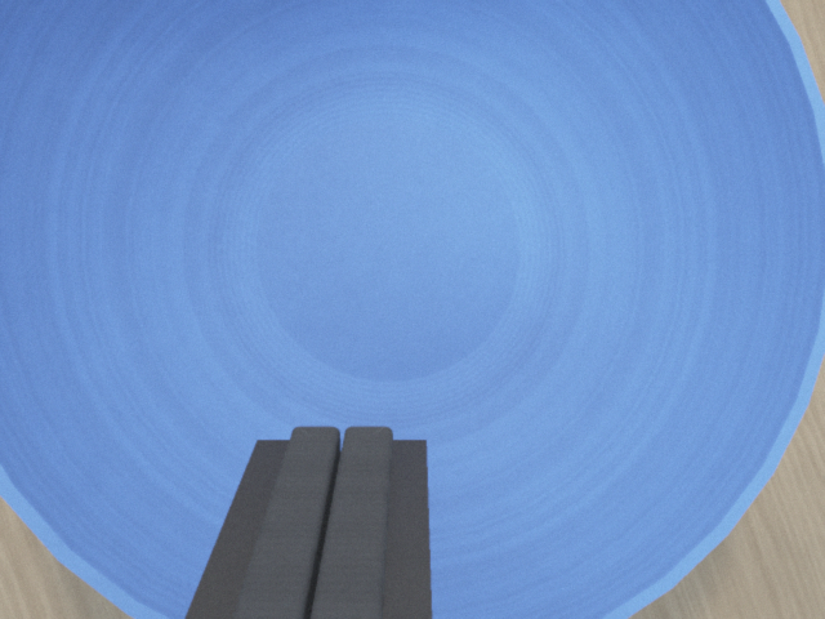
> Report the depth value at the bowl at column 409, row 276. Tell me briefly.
I'd estimate 191 mm.
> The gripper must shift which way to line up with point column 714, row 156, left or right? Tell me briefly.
Right, no doubt.
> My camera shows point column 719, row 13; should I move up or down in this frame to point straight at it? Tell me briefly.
Up, in the image.
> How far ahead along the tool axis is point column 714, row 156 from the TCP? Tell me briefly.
Still 94 mm.
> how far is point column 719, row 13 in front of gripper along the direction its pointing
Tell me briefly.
Looks like 93 mm.
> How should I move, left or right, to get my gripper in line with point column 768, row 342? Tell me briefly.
I'm going with right.
